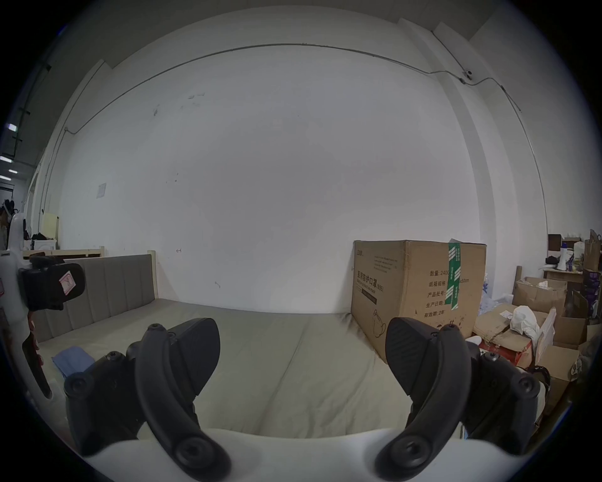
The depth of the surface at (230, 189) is 1.141 metres.
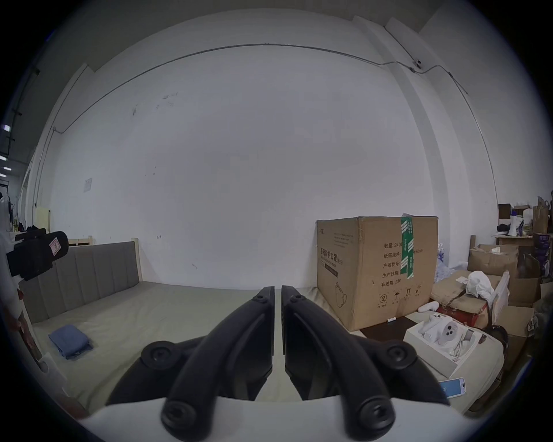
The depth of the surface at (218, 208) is 1.151 metres.
